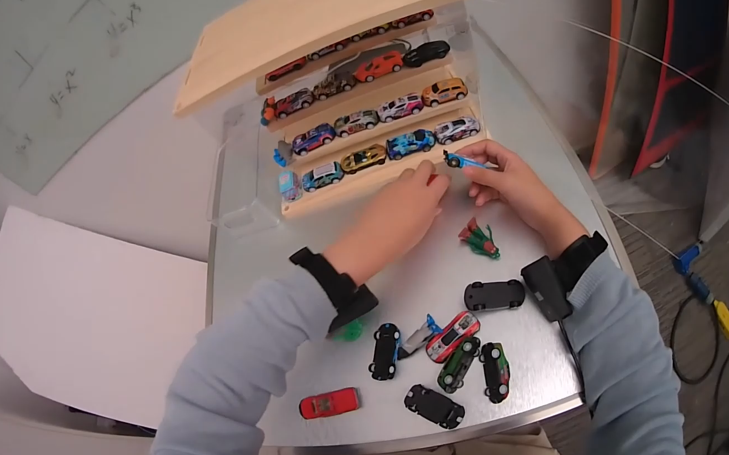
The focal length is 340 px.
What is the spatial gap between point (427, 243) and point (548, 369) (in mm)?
219

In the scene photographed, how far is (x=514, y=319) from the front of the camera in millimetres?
349

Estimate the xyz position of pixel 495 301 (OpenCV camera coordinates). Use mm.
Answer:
(143, 80, 345)

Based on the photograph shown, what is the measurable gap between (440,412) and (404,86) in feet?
1.358

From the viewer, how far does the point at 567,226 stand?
0.315m

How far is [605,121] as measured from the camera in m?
0.823

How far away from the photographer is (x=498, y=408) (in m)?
0.309

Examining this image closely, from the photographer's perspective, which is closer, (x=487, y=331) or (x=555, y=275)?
(x=555, y=275)

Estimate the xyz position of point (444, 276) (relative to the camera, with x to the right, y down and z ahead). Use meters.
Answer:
(0.097, 0.059, 0.402)

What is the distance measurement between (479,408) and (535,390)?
6.5 cm

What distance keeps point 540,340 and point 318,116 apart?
0.500m

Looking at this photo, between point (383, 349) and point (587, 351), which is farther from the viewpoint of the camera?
point (383, 349)

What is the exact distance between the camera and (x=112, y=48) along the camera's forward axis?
1.708 ft

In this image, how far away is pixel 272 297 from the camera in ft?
0.997

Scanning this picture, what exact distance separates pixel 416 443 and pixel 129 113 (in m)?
0.967

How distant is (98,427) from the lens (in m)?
1.335

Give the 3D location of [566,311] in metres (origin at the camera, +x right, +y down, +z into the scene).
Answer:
(0.211, 0.087, 0.301)

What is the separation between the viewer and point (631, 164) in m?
0.929

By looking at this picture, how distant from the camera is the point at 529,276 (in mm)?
329

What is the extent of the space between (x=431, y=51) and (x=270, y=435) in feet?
2.034
